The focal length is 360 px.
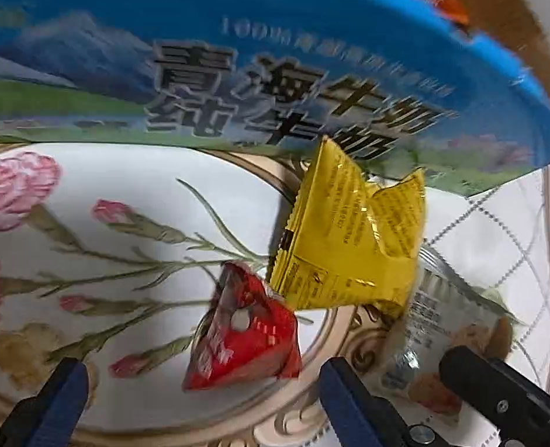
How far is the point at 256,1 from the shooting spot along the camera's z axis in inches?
2.88

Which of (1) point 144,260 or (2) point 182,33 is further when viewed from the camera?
(1) point 144,260

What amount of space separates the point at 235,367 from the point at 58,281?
3.20 inches

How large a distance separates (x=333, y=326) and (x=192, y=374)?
72mm

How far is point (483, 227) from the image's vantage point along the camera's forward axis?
0.742 ft

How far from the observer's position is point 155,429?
0.431 feet

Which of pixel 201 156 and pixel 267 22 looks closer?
pixel 267 22

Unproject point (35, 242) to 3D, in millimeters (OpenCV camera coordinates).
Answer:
(-99, 6, 127)

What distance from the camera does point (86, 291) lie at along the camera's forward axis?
13.1 cm

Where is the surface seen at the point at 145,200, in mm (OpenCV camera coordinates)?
(-55, -10, 148)

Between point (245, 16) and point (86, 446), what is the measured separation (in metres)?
0.171

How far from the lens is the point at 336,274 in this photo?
0.504ft

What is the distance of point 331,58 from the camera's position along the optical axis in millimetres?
96

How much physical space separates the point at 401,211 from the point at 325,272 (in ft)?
0.154

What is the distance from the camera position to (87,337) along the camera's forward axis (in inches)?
5.04

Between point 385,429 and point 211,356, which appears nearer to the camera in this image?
point 385,429

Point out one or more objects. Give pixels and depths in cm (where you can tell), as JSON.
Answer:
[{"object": "crinkled yellow foil pouch", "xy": [351, 246]}, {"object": "small red foil packet", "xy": [242, 335], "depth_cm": 13.6}]

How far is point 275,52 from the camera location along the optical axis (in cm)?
9.3
